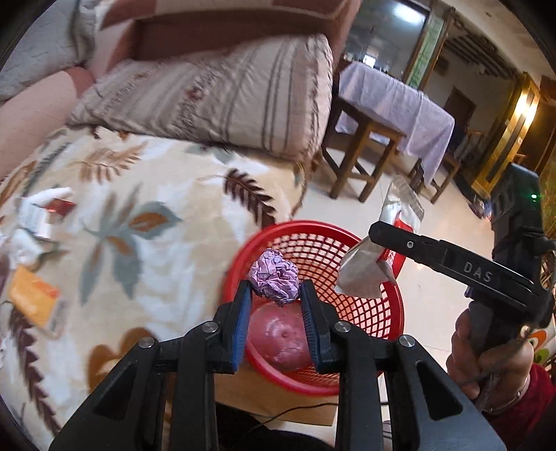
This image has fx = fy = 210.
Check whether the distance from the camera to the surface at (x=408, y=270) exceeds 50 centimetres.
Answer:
yes
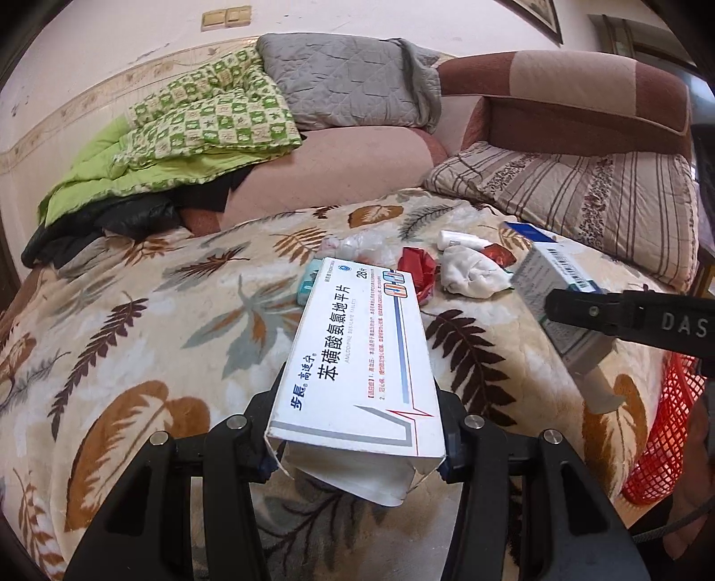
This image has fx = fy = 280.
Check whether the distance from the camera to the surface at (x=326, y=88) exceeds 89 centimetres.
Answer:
no
